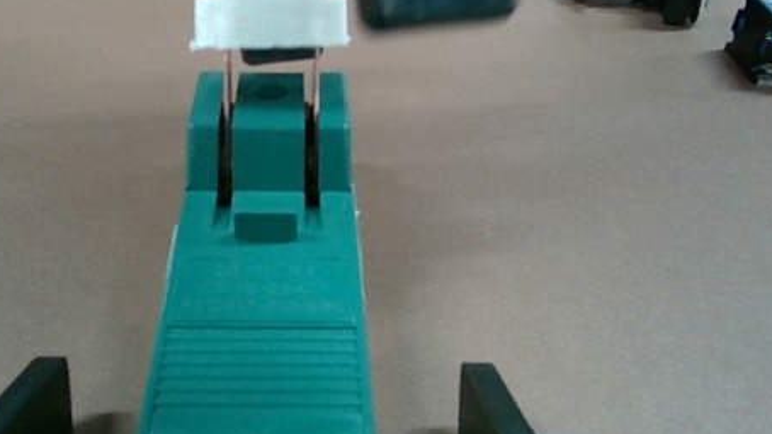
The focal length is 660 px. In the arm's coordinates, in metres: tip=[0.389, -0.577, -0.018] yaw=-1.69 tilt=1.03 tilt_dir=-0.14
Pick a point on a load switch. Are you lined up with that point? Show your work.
Load switch: at (262, 314)
Going straight down, the gripper lands at: (266, 399)
Error right in the picture ≈ 0.001 m
Error up in the picture ≈ -0.005 m, ignoring height (the point only appears above the landing spot because of the viewpoint)
Picture right, in the arm's axes = (cos(yaw), sin(yaw)) = (cos(-1.69), sin(-1.69)) = (-0.119, -0.993)
Picture up, in the arm's axes = (-sin(yaw), cos(yaw)) = (0.993, -0.119)
Move = error right · picture right + error up · picture up = 0.001 · (-0.119, -0.993) + (-0.005) · (0.993, -0.119) = (-0.005, 0.000) m
Target = tip + move = (0.389, -0.577) + (-0.005, 0.000) = (0.384, -0.577) m
Distance to move = √((-0.005)² + 0.000²) = 0.005 m
Lined up (within 0.02 m)? 0.005 < 0.02, so yes
